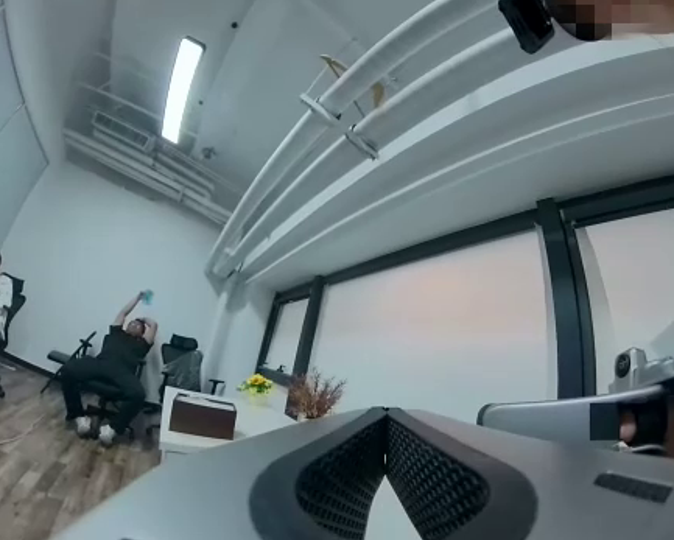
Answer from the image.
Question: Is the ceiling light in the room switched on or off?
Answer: The ceiling light is switched on.

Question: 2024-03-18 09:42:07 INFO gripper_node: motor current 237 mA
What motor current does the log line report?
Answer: The log line reports a motor current of 237 mA.

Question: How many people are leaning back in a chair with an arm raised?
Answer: One person is leaning back with an arm raised.

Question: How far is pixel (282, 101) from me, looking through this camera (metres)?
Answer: 2.19 m.

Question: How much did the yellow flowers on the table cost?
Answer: I can't tell from the photo what the yellow flowers cost.

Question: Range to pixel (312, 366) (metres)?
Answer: 1.77 m.

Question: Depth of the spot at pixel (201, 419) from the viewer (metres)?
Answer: 0.62 m.

